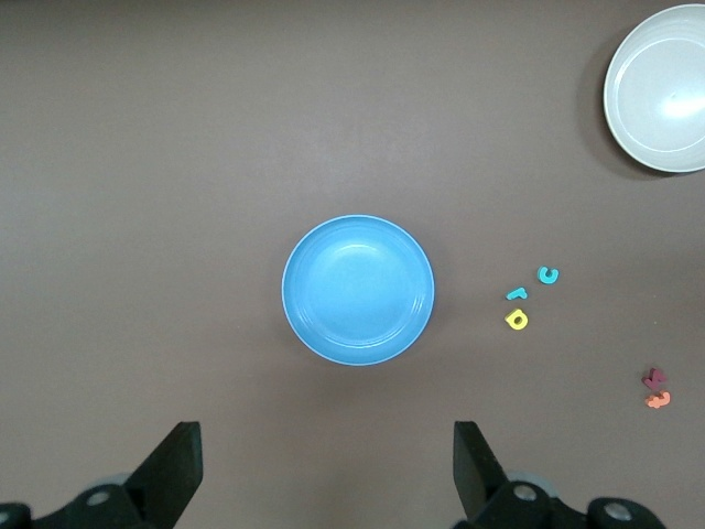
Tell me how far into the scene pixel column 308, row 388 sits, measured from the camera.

23.3 inches

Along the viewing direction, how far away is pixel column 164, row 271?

22.8 inches

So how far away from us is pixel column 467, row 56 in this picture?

21.3 inches

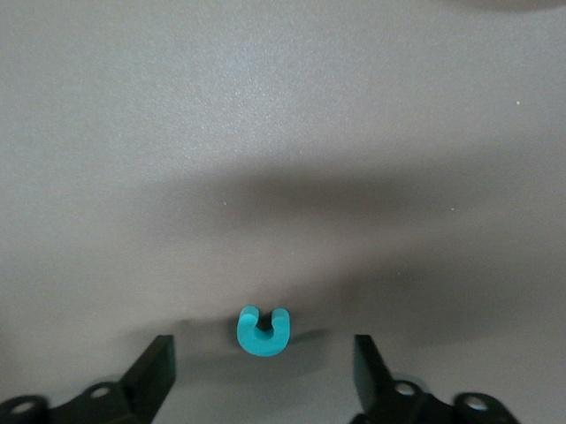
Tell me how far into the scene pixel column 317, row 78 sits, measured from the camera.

5.5 inches

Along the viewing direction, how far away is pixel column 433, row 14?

5.3 inches

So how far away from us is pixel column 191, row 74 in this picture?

5.5 inches

